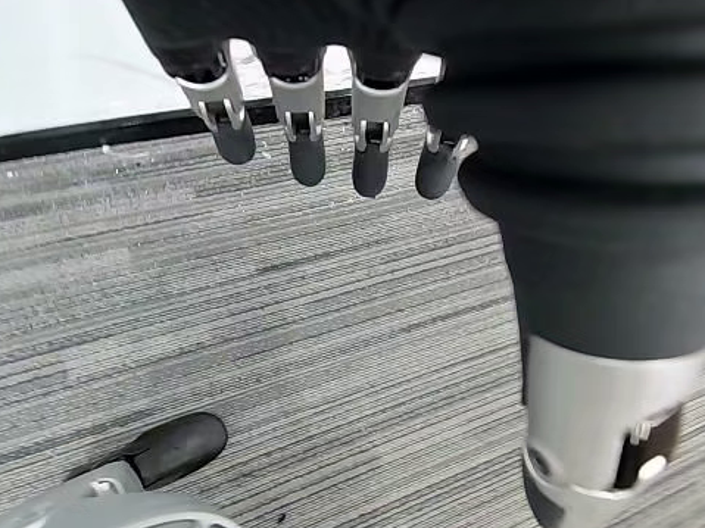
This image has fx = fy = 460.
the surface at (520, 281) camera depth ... 0.08 metres
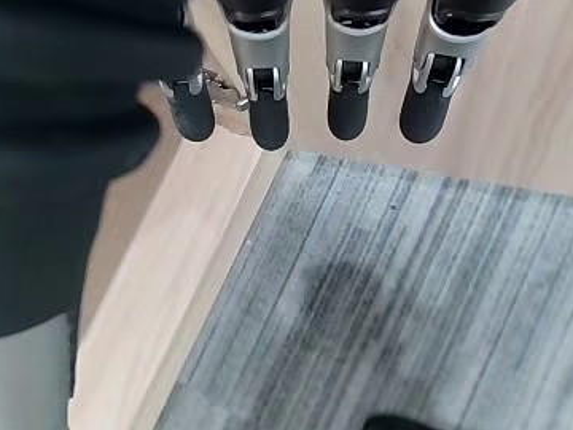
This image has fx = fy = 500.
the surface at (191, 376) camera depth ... 0.66 metres
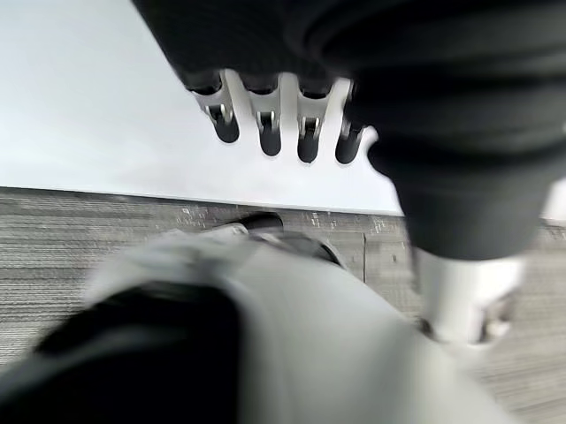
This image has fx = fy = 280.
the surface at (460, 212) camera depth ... 0.06 metres
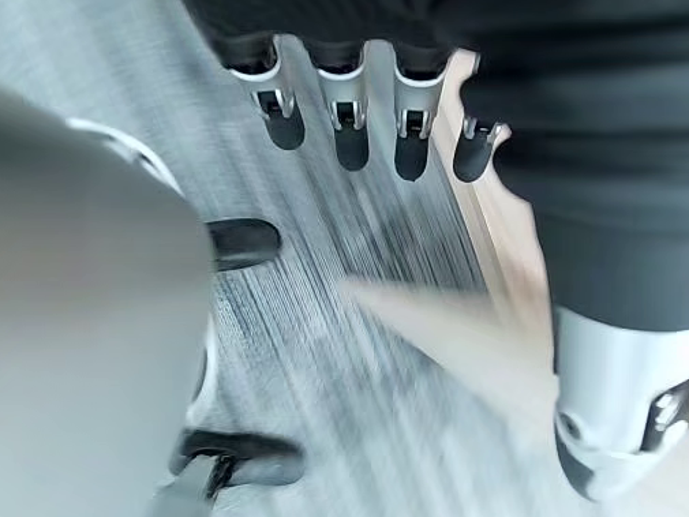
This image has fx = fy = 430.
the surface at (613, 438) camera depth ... 0.07 metres
